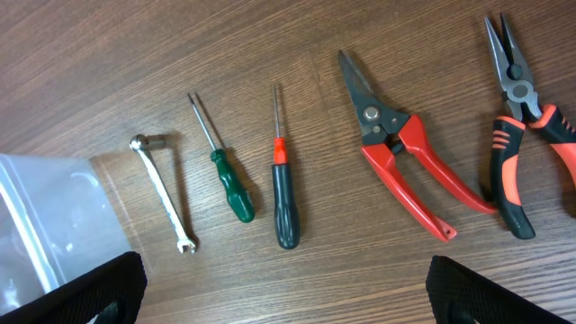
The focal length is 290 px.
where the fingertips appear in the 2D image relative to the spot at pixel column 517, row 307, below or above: above
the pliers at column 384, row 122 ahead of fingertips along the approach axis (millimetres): 154
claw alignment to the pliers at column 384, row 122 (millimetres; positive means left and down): -79, -2
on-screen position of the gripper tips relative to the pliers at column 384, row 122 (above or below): below
